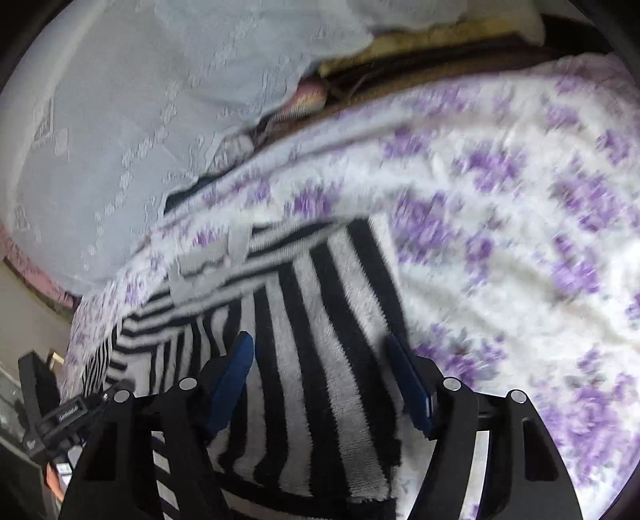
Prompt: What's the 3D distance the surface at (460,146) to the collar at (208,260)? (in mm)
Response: roughly 284 mm

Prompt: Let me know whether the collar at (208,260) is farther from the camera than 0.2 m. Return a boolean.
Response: true

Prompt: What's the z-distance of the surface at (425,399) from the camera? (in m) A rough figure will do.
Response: roughly 0.07 m

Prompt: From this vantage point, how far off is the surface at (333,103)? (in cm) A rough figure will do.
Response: roughly 37 cm

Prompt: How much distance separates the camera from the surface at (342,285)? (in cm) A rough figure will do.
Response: roughly 14 cm

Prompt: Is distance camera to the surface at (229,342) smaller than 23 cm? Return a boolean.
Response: true

